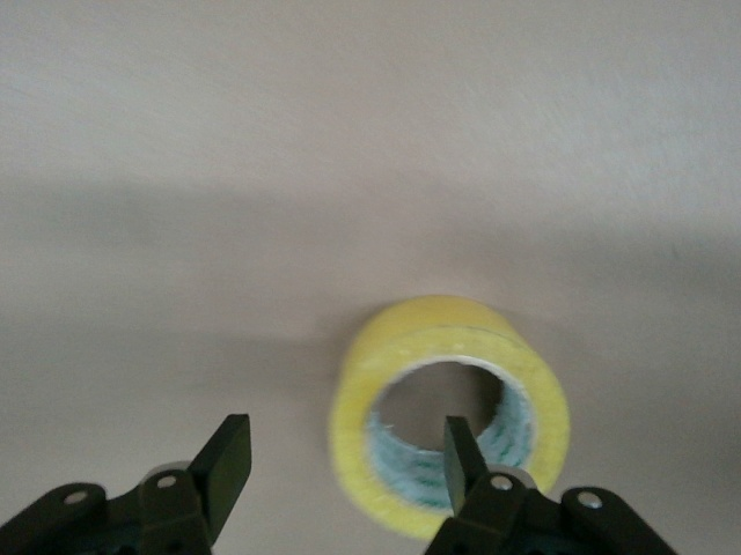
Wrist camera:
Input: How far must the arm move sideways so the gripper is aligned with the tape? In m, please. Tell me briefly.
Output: 0.019 meters to the right to line up with the tape.
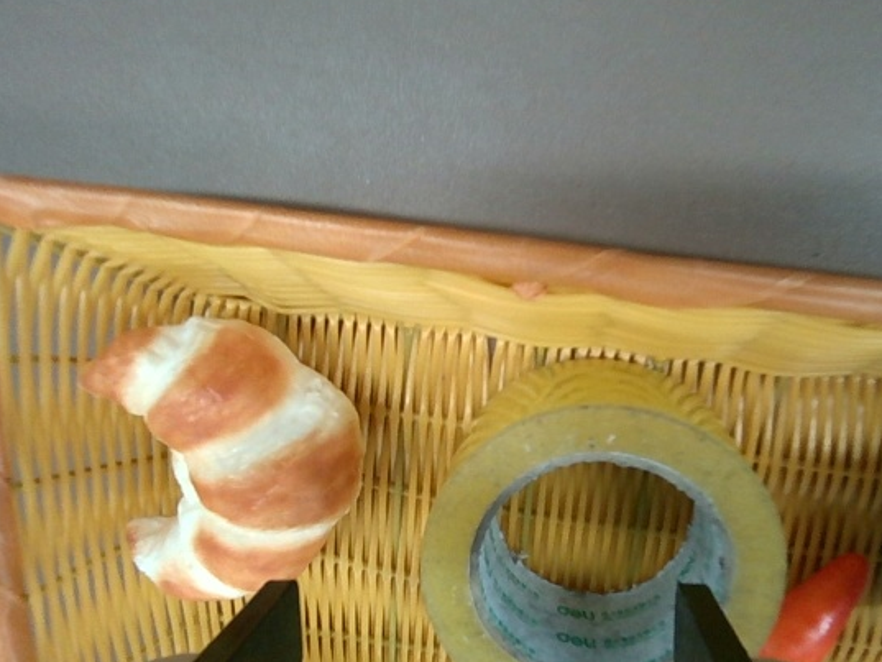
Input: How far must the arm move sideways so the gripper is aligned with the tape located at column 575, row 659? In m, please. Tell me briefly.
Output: 0.026 meters to the right to line up with the tape located at column 575, row 659.
